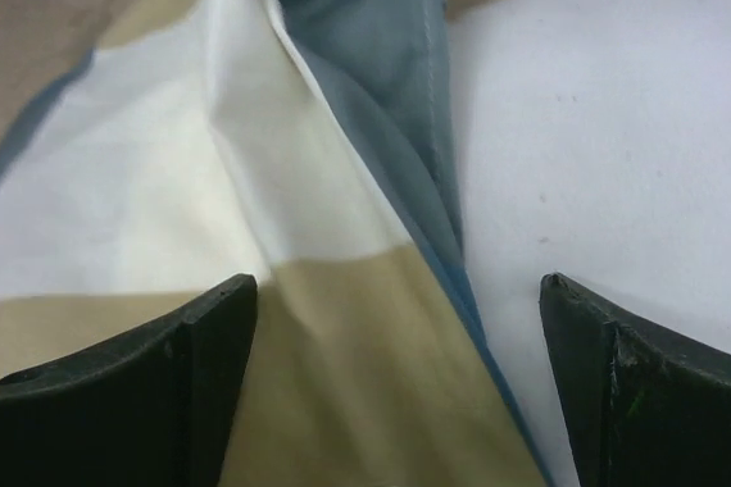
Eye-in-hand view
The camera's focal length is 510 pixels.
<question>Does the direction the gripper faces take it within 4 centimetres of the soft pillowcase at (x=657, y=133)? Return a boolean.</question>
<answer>False</answer>
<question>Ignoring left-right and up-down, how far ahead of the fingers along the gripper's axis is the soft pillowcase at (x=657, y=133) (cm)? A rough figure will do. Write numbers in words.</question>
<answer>Five centimetres</answer>
